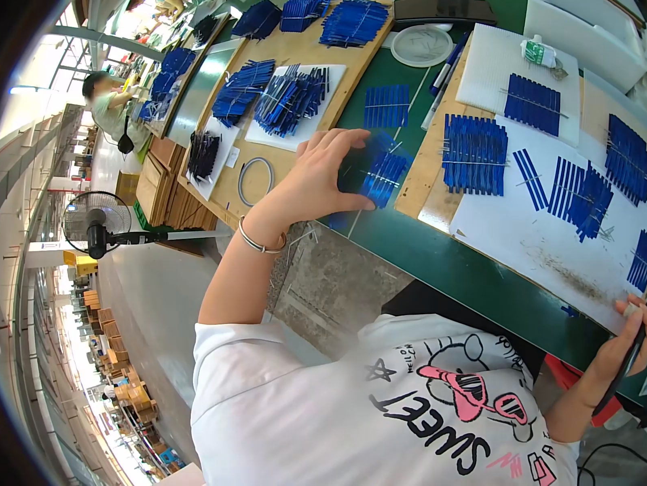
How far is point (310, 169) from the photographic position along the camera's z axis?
0.863ft

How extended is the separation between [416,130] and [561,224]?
0.211 meters

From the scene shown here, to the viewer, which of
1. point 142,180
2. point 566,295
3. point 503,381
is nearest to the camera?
point 566,295

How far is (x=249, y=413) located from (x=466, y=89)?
395 mm

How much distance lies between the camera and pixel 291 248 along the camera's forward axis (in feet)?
4.414

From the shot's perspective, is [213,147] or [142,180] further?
[142,180]

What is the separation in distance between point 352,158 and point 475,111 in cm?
17.5

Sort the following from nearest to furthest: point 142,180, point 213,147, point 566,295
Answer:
point 566,295 < point 213,147 < point 142,180

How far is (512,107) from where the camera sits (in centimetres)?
18.5

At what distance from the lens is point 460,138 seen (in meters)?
0.227

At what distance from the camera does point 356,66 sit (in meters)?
0.308

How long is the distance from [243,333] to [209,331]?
0.047m

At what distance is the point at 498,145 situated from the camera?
204mm

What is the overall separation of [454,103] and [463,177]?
0.098 m

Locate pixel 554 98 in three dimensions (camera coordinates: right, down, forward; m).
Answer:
(0.258, -0.175, 0.155)

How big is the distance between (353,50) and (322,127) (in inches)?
6.02

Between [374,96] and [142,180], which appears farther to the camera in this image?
[142,180]

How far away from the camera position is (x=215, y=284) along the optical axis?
0.289 meters

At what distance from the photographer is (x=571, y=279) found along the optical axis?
6.54 inches

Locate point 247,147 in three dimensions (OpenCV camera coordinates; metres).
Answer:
(-0.149, -0.179, 0.436)

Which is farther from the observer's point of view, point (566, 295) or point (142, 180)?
point (142, 180)

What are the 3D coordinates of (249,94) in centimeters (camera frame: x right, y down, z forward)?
(-15.0, -28.0, 40.1)

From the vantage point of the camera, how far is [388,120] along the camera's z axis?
299mm
